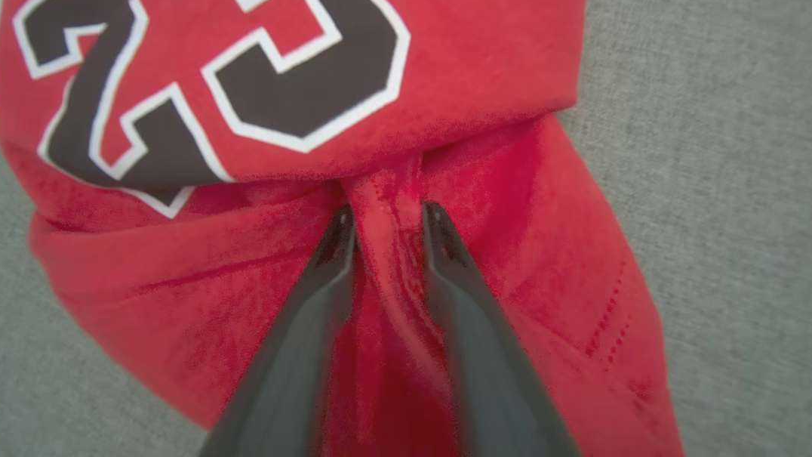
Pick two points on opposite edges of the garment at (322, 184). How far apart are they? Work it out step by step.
Real span ≈ 15.6 cm
Edge pixels: (22, 184), (594, 184)
Span in pixels = 594 − 22 = 572 px
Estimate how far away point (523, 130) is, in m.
0.10
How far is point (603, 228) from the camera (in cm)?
9.7
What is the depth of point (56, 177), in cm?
9.9
